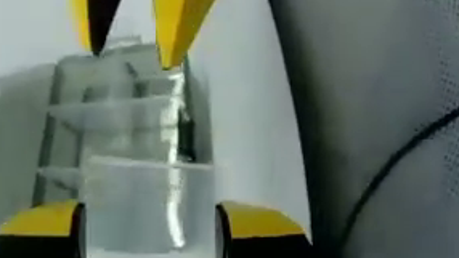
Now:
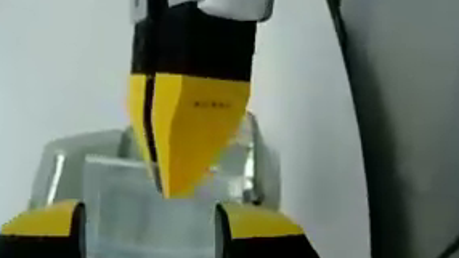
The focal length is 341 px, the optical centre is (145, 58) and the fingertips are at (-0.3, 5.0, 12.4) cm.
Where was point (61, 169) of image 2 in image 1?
out of view
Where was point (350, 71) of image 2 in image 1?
[279, 27]
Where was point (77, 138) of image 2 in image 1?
[11, 75]
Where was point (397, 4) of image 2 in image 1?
out of view
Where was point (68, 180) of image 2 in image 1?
[1, 118]
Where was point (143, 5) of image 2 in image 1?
out of view
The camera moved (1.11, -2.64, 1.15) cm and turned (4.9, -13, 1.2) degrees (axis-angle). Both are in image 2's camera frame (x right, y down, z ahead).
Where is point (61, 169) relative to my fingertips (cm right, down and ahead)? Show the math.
In image 1: out of view, so can't triangulate
Estimated depth ≈ 34.3 cm
Right of the camera ≈ -8.9 cm
Down from the camera ≈ 11.9 cm
Offset = (right, down, depth) - fingertips = (-8.9, 11.9, 34.3) - (-0.3, 5.0, 12.4) = (-8.6, 6.9, 21.9) cm
If I closed now, would that point be between the fingertips? no
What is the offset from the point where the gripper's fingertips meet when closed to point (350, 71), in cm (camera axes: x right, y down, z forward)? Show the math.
In image 1: (279, 27)
Lens distortion: too large to triangulate
Estimated depth ≈ 28.8 cm
Right of the camera ≈ 19.9 cm
Down from the camera ≈ 1.3 cm
Offset = (right, down, depth) - fingertips = (19.9, 1.3, 28.8) - (-0.3, 5.0, 12.4) = (20.2, -3.7, 16.4) cm
If I closed now, would that point be between the fingertips? no
